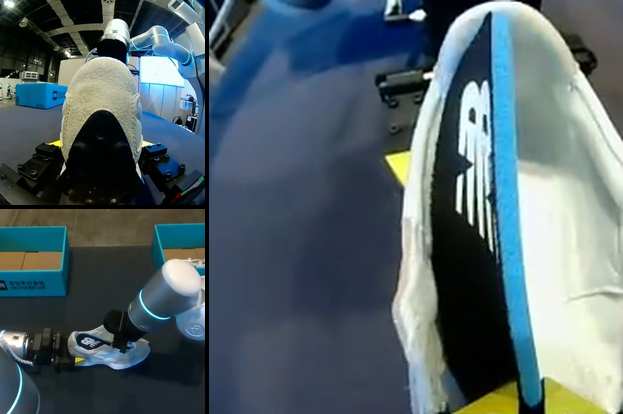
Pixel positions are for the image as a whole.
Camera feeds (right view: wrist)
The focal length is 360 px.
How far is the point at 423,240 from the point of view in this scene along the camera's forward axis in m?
0.116

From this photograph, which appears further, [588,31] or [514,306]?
[588,31]

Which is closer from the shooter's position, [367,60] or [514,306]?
[514,306]

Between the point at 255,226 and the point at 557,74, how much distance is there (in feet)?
0.795

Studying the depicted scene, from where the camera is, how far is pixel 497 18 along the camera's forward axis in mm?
104

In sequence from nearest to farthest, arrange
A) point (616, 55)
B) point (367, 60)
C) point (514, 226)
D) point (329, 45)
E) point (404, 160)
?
point (514, 226) → point (404, 160) → point (616, 55) → point (367, 60) → point (329, 45)

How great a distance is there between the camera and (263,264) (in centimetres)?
25.0

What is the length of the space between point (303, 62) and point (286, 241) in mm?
230

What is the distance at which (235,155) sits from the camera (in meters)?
0.330

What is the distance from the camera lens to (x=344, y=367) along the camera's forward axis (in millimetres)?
195

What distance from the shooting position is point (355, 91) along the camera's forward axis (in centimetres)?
31.8

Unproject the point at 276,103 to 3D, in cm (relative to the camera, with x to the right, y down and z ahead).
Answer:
(-15.3, -10.8, 35.2)

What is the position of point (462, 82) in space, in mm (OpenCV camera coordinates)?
(13, -40, 112)

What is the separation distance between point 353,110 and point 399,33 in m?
0.117

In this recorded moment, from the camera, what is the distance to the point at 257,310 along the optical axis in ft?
0.763

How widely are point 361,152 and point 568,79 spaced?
0.181m

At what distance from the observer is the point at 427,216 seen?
11.9cm
